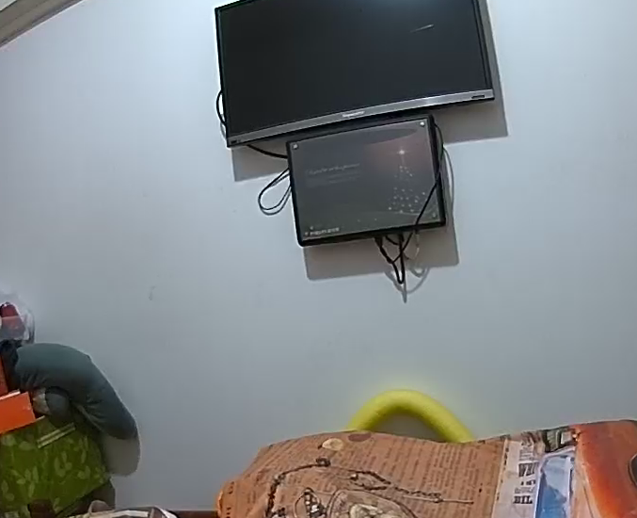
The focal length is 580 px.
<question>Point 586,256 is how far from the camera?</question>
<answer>about 1.41 m</answer>
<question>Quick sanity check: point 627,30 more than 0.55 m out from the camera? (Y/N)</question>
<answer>Y</answer>
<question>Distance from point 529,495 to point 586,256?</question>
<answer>about 0.84 m</answer>
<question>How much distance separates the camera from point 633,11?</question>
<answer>about 1.34 m</answer>
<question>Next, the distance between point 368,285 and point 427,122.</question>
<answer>about 0.47 m</answer>
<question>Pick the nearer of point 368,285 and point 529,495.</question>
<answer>point 529,495</answer>
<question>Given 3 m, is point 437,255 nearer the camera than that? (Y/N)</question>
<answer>Y</answer>
